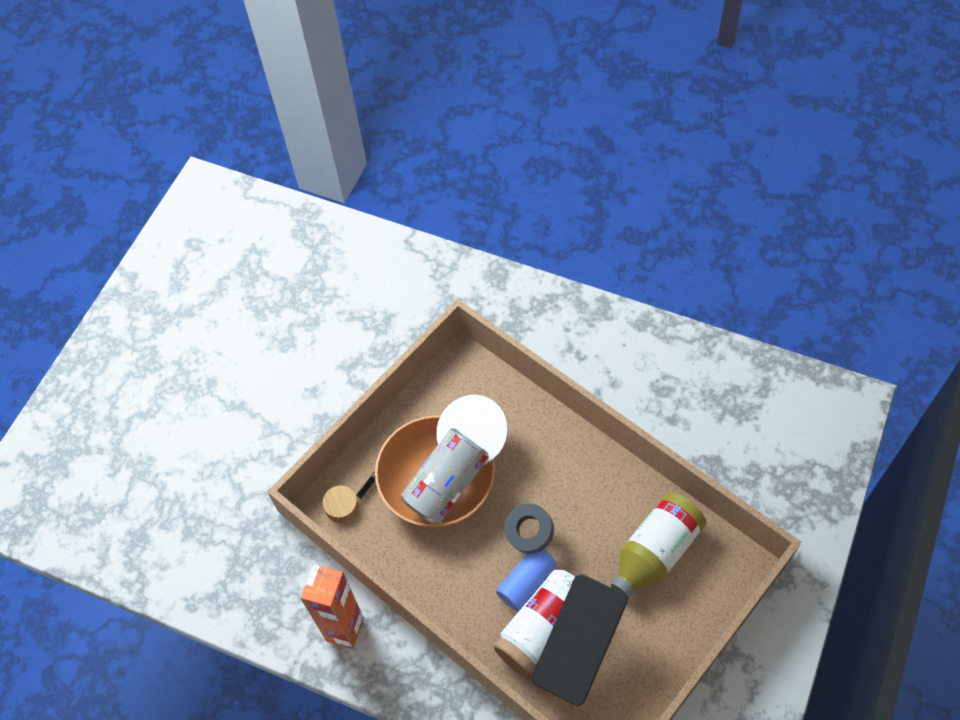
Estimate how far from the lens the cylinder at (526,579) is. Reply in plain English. Relative to the camera, the cylinder at (526,579) sits at a depth of 1.54m.
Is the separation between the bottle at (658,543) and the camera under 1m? no
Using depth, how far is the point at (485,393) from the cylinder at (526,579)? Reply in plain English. A straight line from the point at (485,393) to the cylinder at (526,579) would be 0.31m long.
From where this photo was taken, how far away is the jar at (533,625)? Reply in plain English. From where the picture was taken, the jar at (533,625) is about 1.48m away.
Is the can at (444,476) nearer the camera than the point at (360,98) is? yes
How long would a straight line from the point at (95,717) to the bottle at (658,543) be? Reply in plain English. The real-world distance between the point at (95,717) and the bottle at (658,543) is approximately 1.35m.
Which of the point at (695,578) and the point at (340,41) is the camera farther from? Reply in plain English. Of the point at (695,578) and the point at (340,41), the camera is farther from the point at (340,41).
